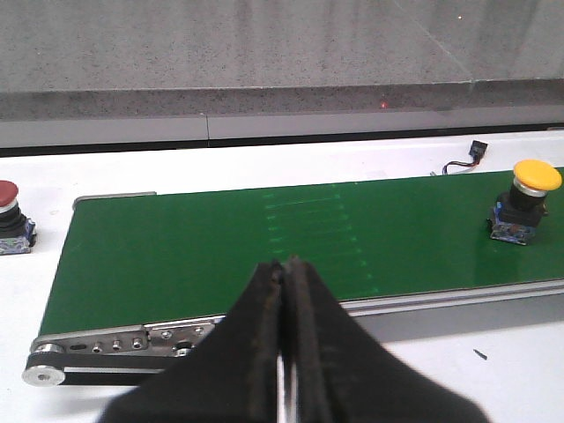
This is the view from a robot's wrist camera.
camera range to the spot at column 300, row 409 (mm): 71
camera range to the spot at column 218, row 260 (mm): 377
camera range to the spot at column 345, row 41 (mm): 695
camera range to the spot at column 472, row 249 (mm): 398
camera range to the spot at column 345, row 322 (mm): 83
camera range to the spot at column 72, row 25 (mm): 687
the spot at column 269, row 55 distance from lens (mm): 639
